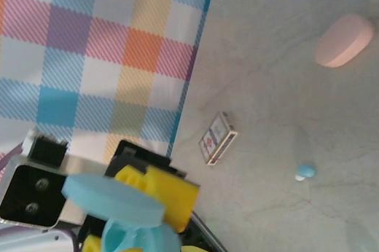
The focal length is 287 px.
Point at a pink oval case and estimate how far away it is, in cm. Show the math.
Position in the image: (344, 40)
Edge pixels: (330, 27), (355, 55)
Size in the image = sqrt((355 - 330)**2 + (55 - 27)**2) = 38 px
Actual size ~ 4.3 cm
Distance from the camera = focal length * actual size / size in the image = 287 * 4.3 / 38 = 32.5 cm
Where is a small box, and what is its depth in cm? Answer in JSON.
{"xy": [218, 138], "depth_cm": 52.3}
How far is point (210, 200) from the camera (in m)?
0.555
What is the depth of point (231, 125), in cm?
50.9
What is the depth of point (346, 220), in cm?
30.6
